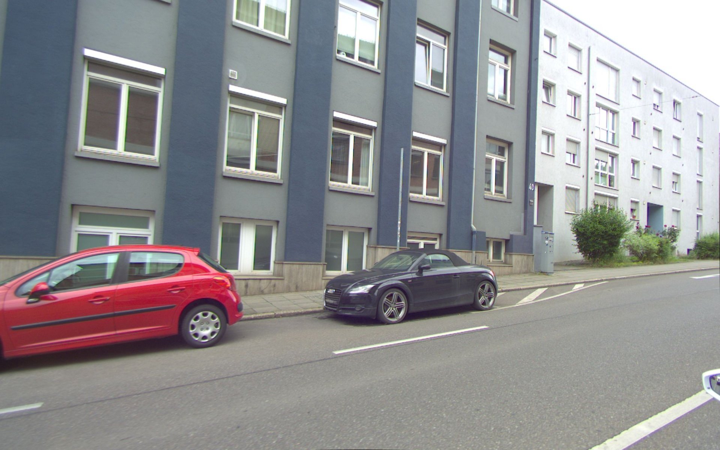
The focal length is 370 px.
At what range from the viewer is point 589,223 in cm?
1865

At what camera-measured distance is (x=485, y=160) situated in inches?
684

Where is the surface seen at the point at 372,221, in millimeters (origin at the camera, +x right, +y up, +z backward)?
(300, 197, -11693)

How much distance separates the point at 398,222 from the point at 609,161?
2019cm

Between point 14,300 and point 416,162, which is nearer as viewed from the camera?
point 14,300

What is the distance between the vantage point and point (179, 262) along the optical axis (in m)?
5.32

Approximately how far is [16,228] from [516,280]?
1331cm

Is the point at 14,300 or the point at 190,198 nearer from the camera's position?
the point at 14,300

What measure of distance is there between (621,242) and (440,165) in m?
15.2

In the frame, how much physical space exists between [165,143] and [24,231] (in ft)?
10.5

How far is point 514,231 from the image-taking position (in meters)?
15.1

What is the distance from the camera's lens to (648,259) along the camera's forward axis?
20.9 metres

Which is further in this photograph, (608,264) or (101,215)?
(608,264)

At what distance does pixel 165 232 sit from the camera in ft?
28.3

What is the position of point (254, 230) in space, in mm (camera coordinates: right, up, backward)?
(-3038, -71, -10377)

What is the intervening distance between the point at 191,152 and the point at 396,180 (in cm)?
601

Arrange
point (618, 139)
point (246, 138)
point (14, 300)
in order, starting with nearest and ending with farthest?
point (14, 300) → point (246, 138) → point (618, 139)

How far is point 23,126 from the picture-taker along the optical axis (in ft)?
24.0

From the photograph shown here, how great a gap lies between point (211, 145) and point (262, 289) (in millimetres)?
3718

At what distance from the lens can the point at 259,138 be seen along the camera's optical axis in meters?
10.2

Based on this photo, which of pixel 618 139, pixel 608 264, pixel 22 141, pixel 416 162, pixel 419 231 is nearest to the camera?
pixel 22 141

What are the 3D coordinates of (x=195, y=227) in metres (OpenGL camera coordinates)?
(-4.04, 0.00, -8.90)

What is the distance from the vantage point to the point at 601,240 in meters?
18.6
